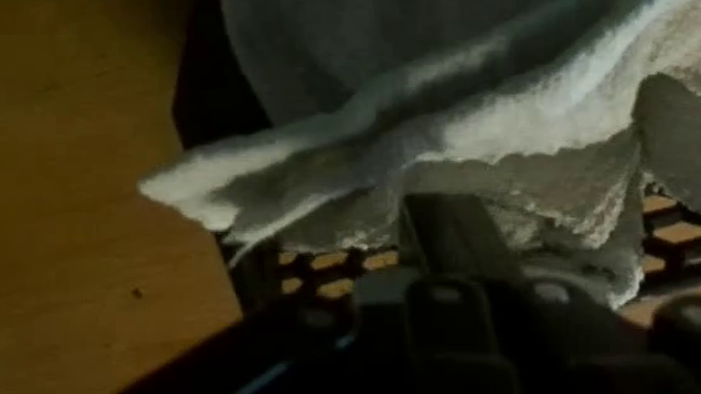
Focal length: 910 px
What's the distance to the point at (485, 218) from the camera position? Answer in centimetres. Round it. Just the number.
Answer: 16
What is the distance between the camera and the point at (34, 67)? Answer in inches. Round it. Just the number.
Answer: 13
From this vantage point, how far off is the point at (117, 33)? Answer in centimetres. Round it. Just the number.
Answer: 32
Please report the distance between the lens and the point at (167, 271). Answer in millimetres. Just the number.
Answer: 368
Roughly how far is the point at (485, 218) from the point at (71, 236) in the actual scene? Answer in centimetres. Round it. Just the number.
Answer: 24
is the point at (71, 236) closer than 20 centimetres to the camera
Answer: no
